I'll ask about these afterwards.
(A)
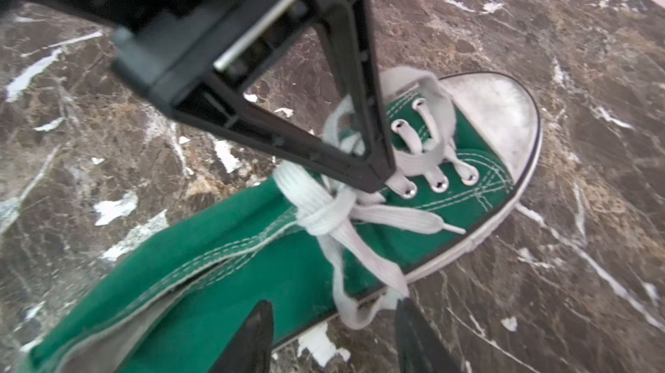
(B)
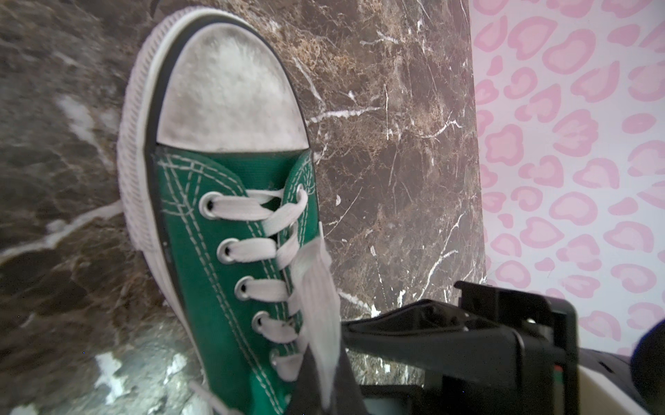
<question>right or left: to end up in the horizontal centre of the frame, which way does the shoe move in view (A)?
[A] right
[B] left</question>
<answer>A</answer>
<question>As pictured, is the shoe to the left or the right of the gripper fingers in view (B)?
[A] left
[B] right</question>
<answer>A</answer>
